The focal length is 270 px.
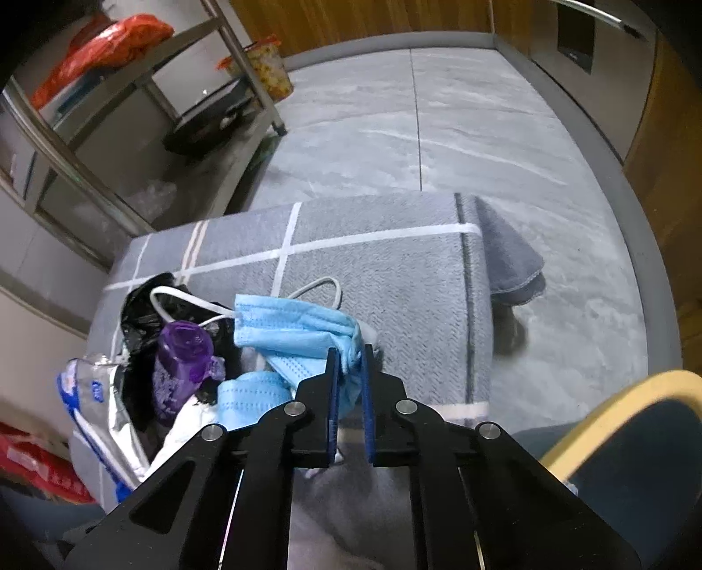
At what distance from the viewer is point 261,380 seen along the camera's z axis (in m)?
0.12

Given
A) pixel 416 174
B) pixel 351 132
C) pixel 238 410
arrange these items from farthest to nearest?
pixel 351 132 > pixel 416 174 > pixel 238 410

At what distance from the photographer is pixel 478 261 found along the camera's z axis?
0.16 m

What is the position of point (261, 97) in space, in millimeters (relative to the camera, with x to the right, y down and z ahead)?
(-261, -550, 600)

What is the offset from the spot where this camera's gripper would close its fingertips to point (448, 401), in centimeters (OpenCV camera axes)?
(5.1, 2.4, 0.1)

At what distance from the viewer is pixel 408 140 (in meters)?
0.57

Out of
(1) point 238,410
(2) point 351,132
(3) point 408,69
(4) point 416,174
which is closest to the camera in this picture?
(1) point 238,410

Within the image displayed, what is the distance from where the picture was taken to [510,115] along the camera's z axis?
0.54 m

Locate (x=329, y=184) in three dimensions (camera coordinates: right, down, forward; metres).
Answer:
(-0.051, -0.234, 0.570)

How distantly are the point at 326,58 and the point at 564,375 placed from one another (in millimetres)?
1581

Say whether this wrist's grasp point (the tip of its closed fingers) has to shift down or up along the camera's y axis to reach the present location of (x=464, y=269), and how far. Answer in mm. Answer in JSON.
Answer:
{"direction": "up", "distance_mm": 49}

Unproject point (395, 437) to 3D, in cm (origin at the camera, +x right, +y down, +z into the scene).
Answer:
(1.2, 4.2, 6.9)

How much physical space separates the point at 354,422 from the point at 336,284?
3.55 inches

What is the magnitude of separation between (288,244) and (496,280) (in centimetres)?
19.0

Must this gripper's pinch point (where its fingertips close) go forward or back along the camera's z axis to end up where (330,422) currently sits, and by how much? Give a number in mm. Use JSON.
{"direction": "back", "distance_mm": 54}

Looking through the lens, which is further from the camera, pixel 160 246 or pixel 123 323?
pixel 160 246

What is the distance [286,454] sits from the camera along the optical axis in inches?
2.36

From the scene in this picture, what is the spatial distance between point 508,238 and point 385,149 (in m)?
0.47

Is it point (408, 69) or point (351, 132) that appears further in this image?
point (408, 69)

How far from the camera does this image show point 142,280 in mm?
264

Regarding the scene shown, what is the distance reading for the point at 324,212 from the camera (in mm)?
214

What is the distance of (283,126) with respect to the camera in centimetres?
71.8

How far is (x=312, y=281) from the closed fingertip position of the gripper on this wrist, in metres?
0.08

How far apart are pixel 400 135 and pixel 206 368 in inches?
25.93

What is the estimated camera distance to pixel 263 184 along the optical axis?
644 mm

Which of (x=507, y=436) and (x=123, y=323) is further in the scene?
(x=123, y=323)

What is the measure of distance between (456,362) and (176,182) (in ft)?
2.61
